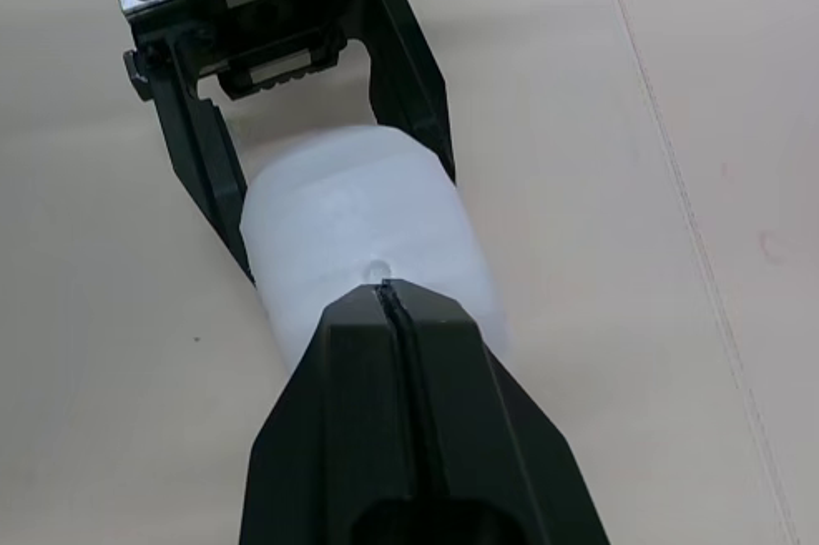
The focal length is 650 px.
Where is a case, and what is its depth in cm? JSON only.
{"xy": [359, 231], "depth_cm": 12.0}
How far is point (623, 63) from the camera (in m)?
0.264
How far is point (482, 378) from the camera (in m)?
0.067
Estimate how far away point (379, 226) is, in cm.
12.2
